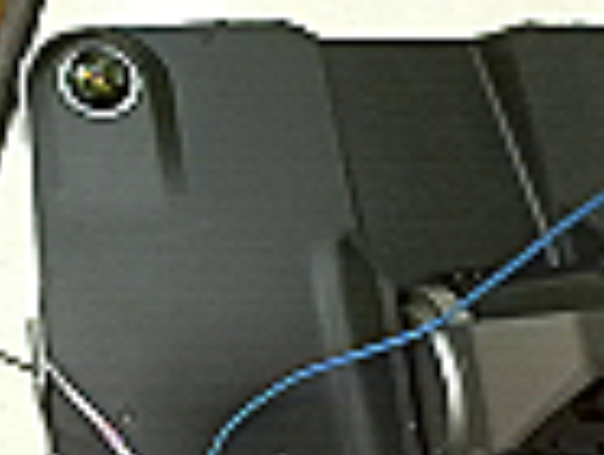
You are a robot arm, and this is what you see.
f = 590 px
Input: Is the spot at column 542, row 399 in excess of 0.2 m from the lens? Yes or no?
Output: Yes
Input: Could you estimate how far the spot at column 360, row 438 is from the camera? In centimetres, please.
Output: 37.8 cm
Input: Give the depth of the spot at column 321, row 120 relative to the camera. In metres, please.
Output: 0.459 m
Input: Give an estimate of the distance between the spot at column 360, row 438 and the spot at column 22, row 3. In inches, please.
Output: 25.5 in
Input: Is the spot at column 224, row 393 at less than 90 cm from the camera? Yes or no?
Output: Yes
